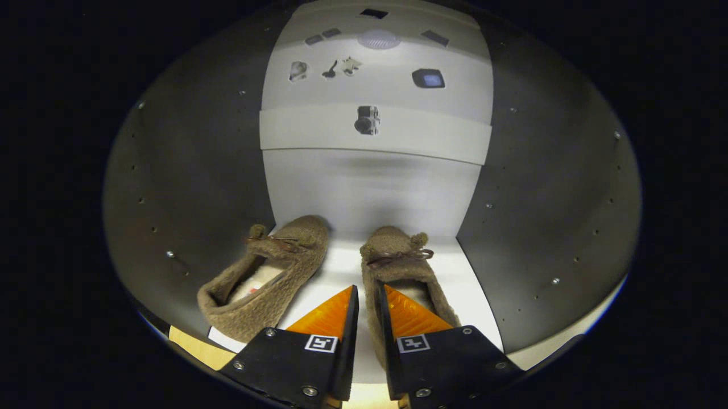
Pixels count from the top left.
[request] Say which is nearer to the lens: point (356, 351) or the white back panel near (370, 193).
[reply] Point (356, 351), I think.
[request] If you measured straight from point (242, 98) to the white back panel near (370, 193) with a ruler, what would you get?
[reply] Looks like 0.250 metres.
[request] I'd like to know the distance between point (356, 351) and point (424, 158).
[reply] ~0.282 metres
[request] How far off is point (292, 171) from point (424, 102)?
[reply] Roughly 0.224 metres.
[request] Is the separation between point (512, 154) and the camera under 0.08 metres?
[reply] No.
